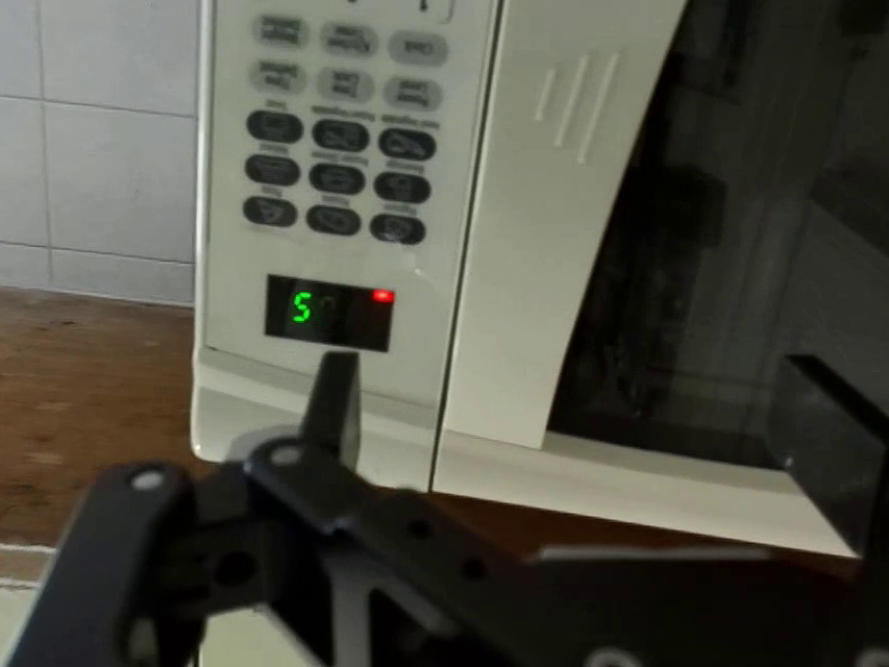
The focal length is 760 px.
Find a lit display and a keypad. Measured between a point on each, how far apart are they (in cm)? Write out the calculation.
Lit display: at (345, 318), depth ≈ 20.8 cm
Keypad: at (341, 136), depth ≈ 19.4 cm
Difference in the image plane ≈ 4.7 cm
Depth difference = 20.8 - 19.4 = 1.4 cm
Distance = √(difference in the image plane² + depth difference²) = √(4.7² + 1.4²) = 4.9 cm
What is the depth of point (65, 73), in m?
0.533
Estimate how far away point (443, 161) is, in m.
0.194
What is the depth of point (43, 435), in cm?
38.6
